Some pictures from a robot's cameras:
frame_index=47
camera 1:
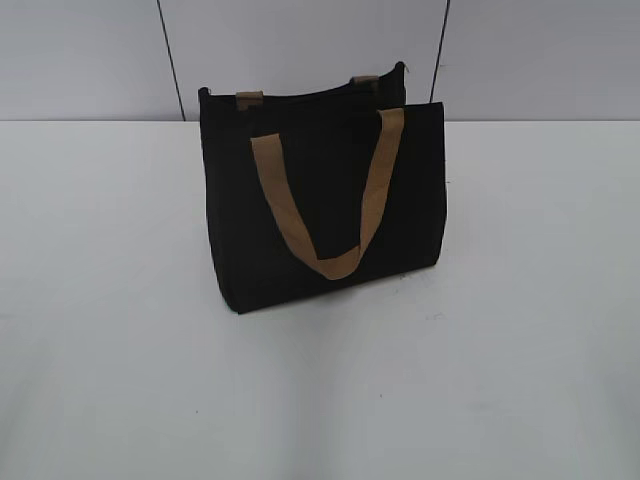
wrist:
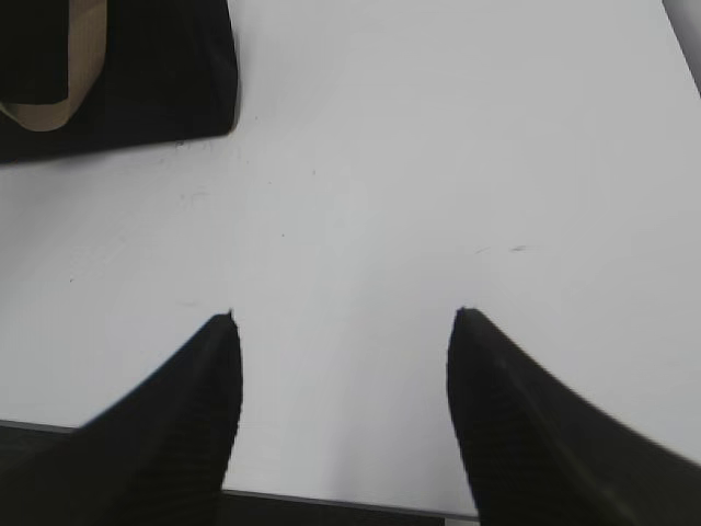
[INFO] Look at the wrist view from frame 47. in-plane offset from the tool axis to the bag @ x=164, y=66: left: 13 cm, up: 3 cm
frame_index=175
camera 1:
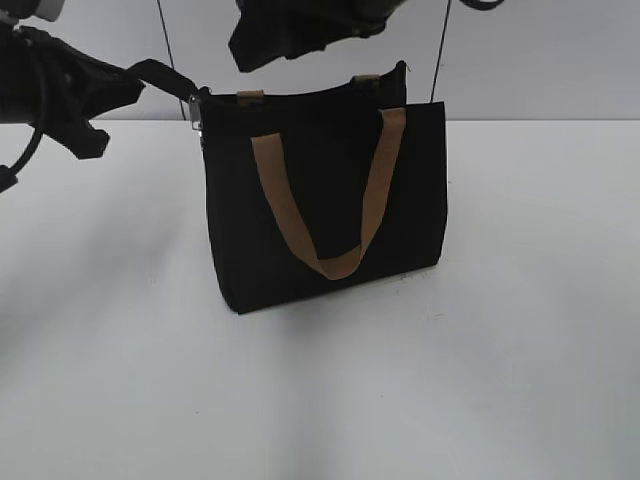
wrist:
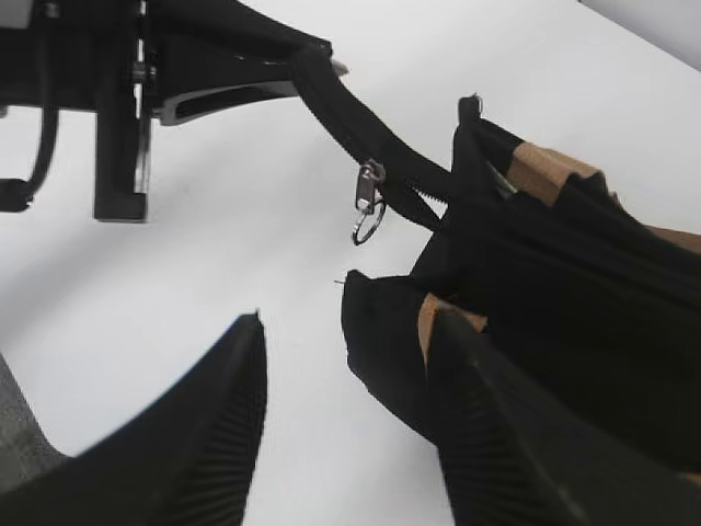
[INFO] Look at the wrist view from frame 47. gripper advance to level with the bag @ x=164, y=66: 33 cm
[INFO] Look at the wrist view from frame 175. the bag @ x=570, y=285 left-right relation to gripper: right
